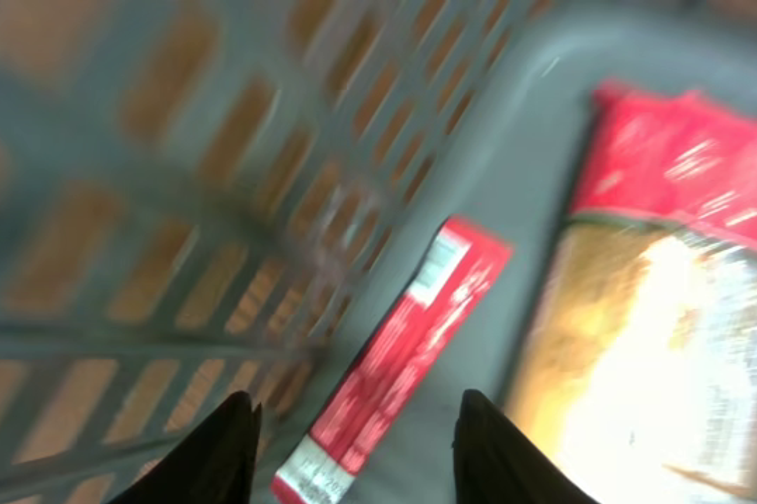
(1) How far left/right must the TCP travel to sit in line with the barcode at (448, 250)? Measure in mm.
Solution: Right: 49 millimetres
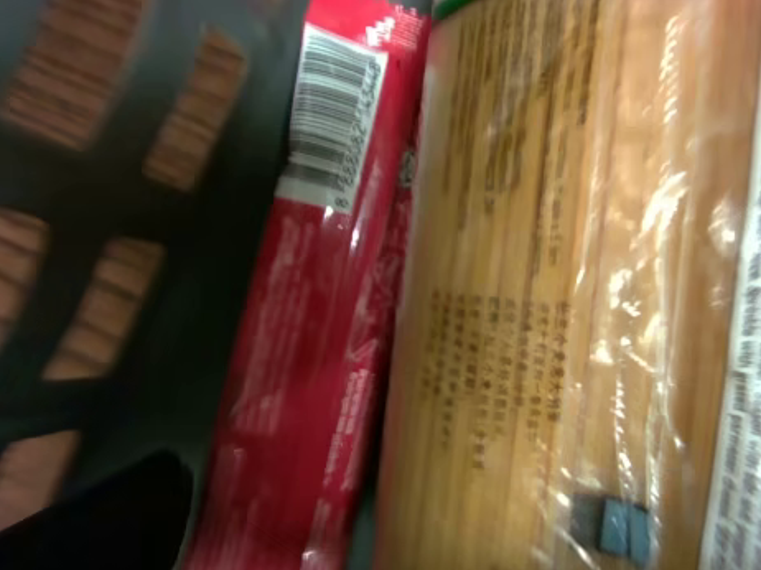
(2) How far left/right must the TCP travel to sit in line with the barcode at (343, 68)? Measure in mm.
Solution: Left: 18 millimetres
